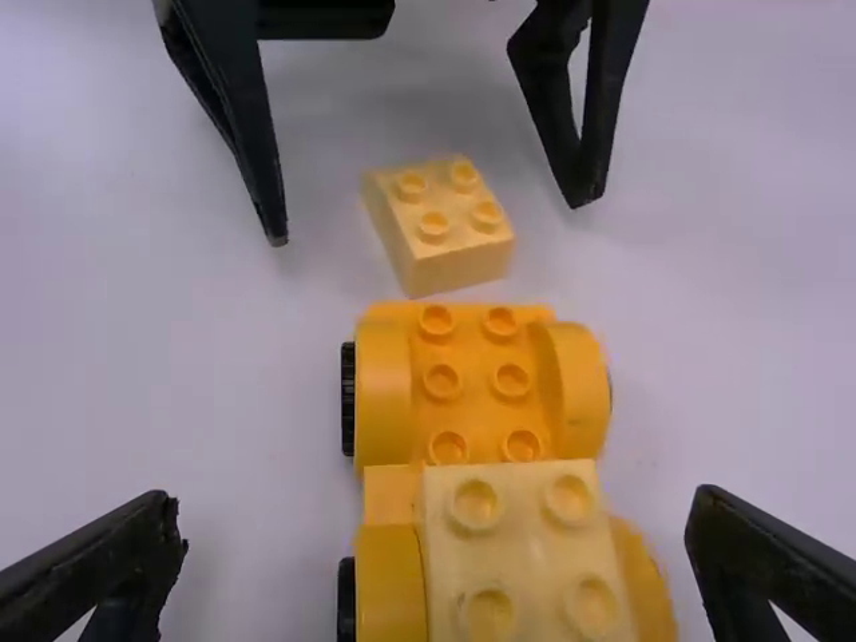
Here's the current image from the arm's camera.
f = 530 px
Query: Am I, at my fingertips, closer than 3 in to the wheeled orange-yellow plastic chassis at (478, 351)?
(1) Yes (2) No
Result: 1
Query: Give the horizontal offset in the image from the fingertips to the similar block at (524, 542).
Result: right 1.5 cm
